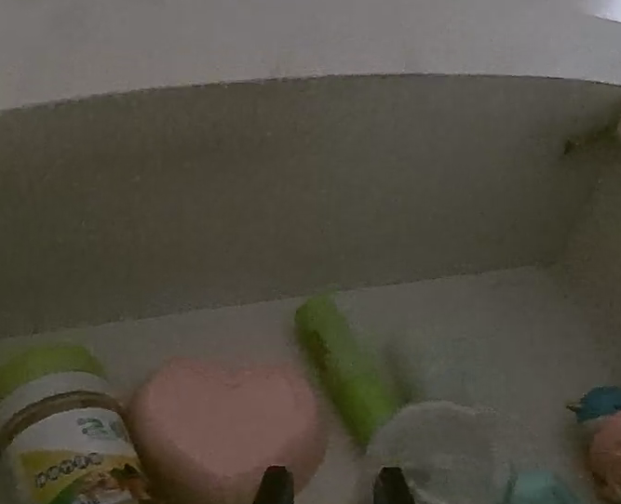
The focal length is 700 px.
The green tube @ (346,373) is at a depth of 25.6 centimeters.
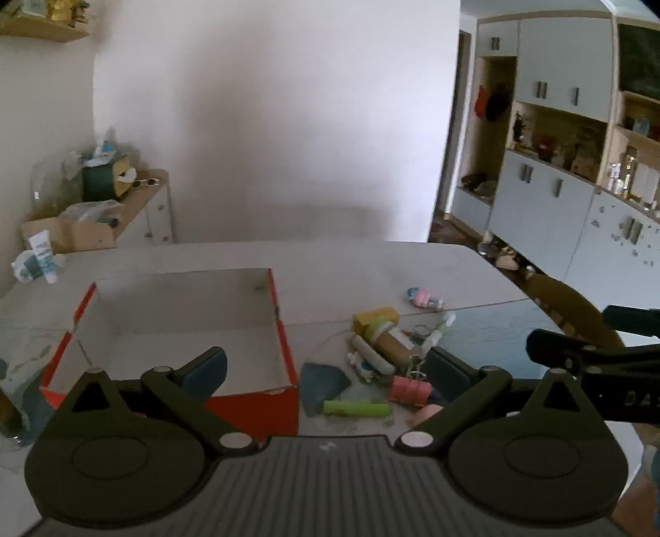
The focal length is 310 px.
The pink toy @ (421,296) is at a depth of 55.2 centimeters.
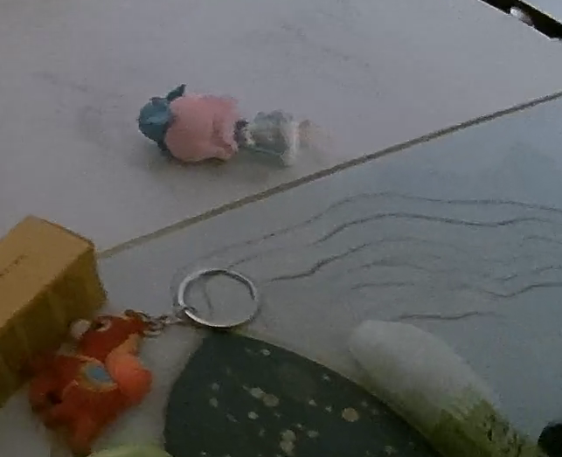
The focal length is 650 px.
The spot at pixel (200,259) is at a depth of 24.8 centimeters.
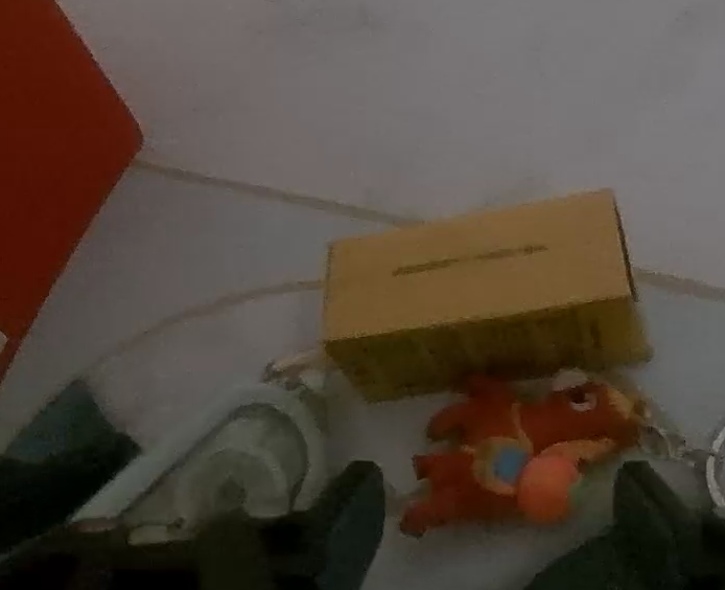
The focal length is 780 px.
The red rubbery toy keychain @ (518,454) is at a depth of 16.1 centimeters.
